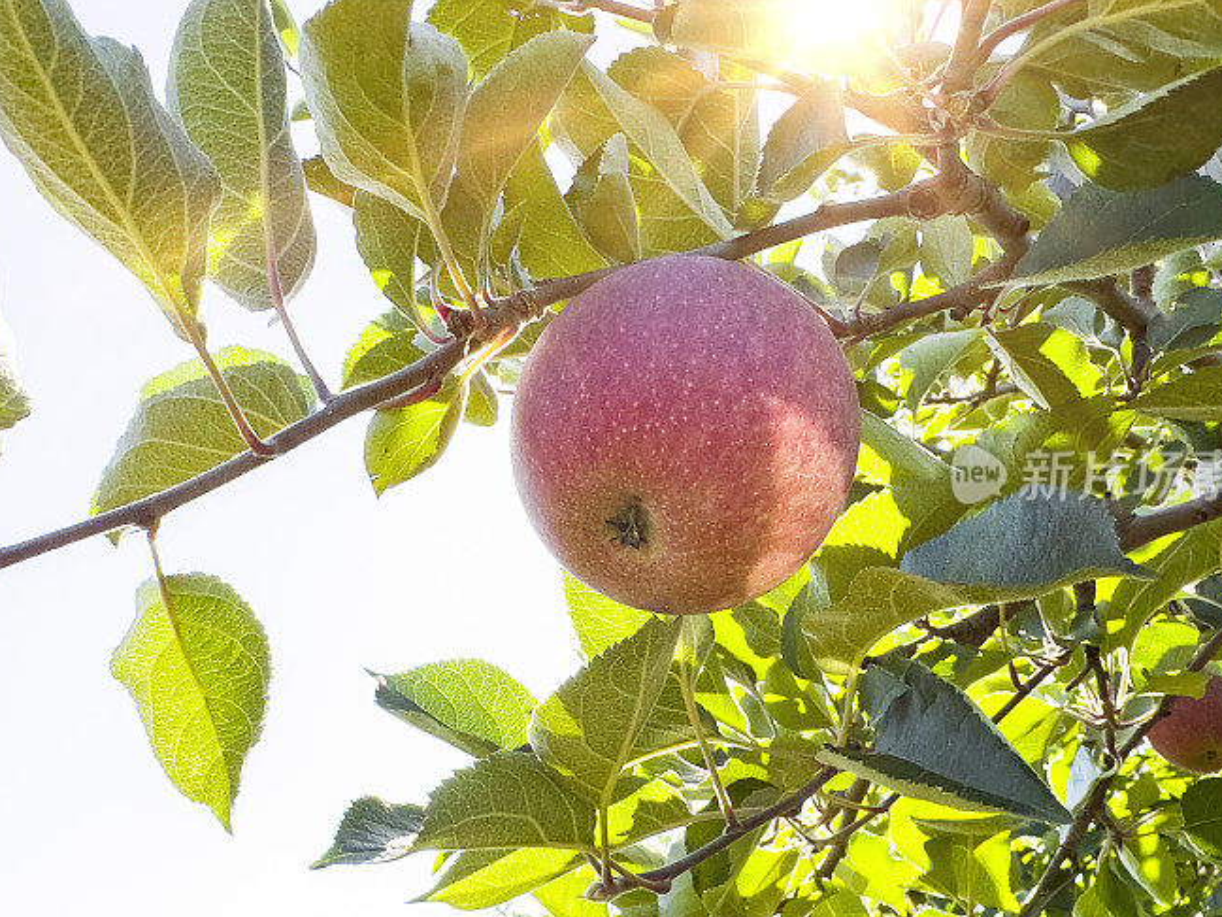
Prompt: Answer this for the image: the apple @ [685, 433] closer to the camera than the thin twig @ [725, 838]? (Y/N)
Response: Y.

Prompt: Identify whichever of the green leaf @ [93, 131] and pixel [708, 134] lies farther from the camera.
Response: Pixel [708, 134].

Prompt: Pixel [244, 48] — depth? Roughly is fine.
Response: Roughly 13 in.

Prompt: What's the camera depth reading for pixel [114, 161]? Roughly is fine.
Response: Roughly 13 in.

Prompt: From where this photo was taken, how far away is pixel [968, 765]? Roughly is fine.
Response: Roughly 13 in.

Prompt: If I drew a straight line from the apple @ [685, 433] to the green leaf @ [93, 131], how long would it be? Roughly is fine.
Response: Roughly 5 in.

